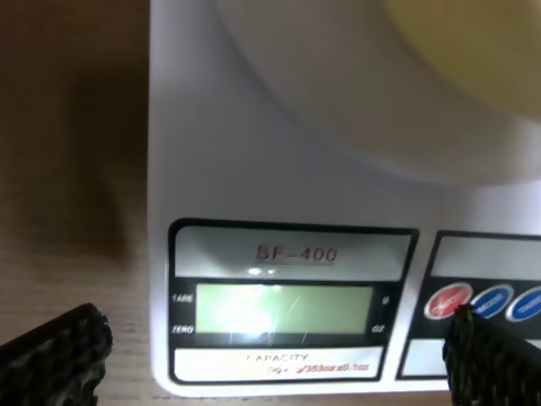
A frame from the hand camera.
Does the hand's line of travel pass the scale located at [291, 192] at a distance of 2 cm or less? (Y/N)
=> N.
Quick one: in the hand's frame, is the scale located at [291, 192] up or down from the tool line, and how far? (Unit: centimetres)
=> Up: 3.4 cm.
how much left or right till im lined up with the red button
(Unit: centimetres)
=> Right: 5.2 cm.
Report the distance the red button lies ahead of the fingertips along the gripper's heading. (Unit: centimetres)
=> About 1.8 cm.
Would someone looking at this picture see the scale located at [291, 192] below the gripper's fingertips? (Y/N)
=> N.
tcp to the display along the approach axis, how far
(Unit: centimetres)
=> About 1.1 cm.
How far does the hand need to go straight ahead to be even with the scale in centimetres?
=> About 1.5 cm.
